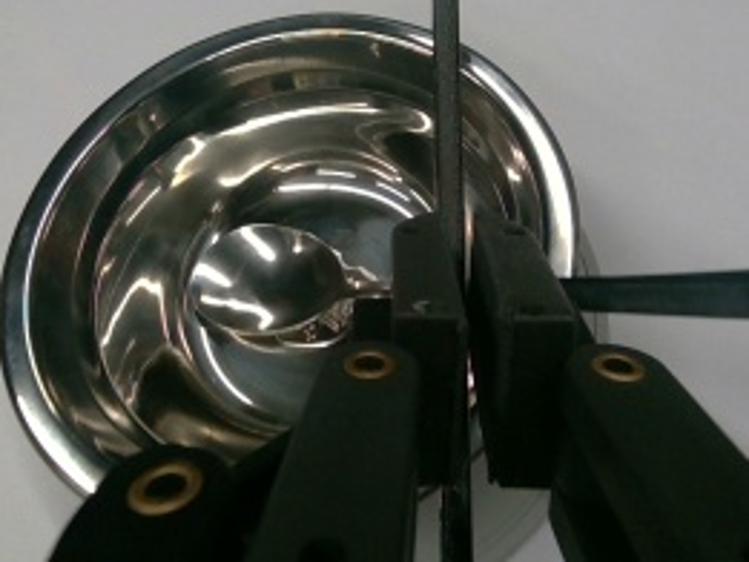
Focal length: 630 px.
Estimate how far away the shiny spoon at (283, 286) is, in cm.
18.3
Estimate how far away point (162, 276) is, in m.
0.180
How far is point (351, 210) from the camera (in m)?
0.193
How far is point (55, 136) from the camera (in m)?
0.240
